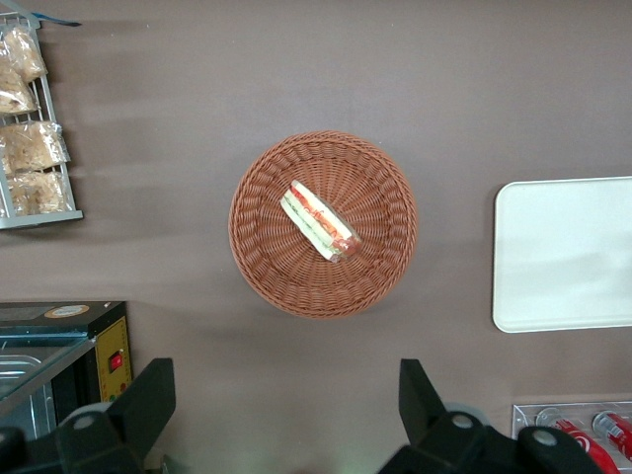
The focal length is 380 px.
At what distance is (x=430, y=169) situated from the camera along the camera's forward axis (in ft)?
2.007

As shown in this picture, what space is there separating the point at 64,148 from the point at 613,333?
94.6cm

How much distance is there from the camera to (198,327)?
0.644 metres

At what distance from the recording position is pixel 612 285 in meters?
0.644

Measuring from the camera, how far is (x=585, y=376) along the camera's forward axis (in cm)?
67.1

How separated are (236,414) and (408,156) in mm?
526

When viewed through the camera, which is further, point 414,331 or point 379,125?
point 414,331

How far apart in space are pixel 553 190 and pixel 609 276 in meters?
0.181

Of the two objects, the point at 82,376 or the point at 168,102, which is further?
the point at 168,102

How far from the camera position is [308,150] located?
0.572 meters

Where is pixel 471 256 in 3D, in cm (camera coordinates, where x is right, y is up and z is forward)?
(25.4, -2.3, 63.4)

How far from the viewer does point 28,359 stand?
0.476 m

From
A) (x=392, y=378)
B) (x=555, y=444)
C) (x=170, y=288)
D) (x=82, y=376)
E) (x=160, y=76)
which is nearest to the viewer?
(x=555, y=444)

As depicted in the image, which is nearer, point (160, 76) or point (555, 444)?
point (555, 444)

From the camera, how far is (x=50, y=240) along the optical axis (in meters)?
0.615

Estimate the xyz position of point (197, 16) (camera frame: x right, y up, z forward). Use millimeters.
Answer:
(-182, 337, 567)

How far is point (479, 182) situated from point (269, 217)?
0.342 m

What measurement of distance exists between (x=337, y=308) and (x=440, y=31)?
0.450 metres

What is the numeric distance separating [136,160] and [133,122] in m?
0.057

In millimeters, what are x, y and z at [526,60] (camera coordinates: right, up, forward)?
(320, 280, 586)

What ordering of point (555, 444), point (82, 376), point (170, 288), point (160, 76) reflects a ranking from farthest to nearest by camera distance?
point (170, 288)
point (160, 76)
point (82, 376)
point (555, 444)

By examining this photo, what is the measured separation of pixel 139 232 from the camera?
617 millimetres

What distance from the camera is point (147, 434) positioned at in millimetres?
121
